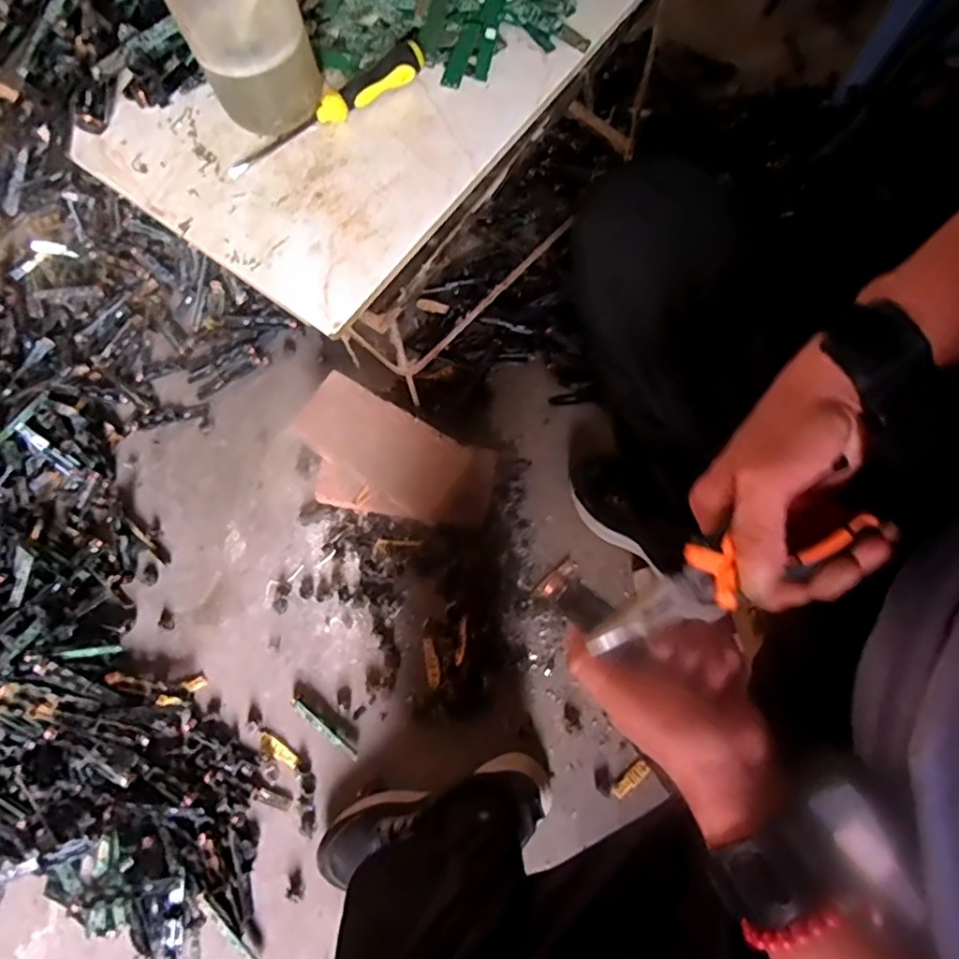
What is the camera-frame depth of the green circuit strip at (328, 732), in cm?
74.6
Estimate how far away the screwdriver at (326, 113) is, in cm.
44.7
